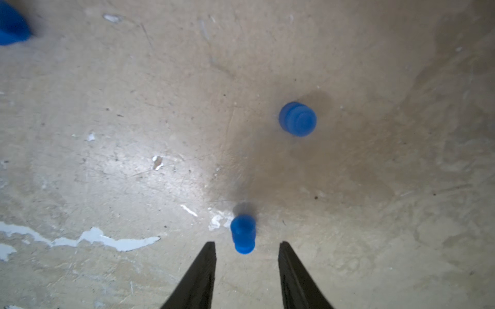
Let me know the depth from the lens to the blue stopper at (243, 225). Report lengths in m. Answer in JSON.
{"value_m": 0.112}
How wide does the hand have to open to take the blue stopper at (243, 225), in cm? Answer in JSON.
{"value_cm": 1.5}
